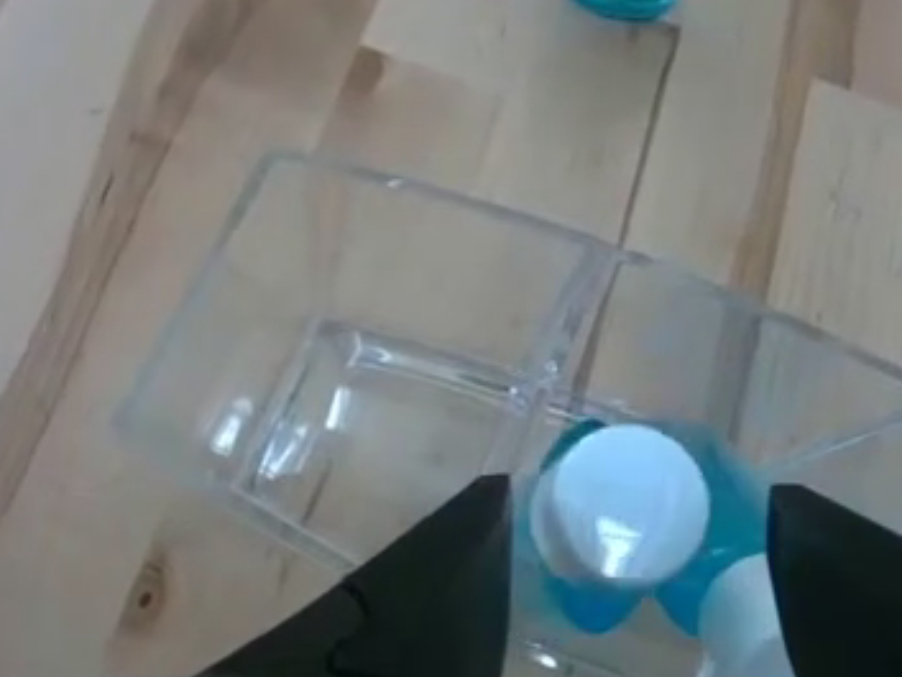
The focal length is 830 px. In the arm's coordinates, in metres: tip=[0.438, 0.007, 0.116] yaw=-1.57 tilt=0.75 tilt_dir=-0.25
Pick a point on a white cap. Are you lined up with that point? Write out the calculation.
White cap: at (619, 507)
Spot straight below the gripper: (638, 518)
Error right in the image ≈ -0.002 m
Error up in the image ≈ 0.002 m
Image right, in the arm's axes = (cos(yaw), sin(yaw)) = (cos(-1.57), sin(-1.57)) = (0.001, -1.000)
Image up, in the arm's axes = (-sin(yaw), cos(yaw)) = (1.000, 0.001)
Move = error right × image right + error up × image up = -0.002 × (0.001, -1.000) + 0.002 × (1.000, 0.001) = (0.002, 0.002) m
New position = tip + move = (0.438, 0.007) + (0.002, 0.002) = (0.440, 0.009) m
Length of the move = √(0.002² + 0.002²) = 0.003 m
Lined up (within 0.02 m)? 0.003 < 0.02, so yes
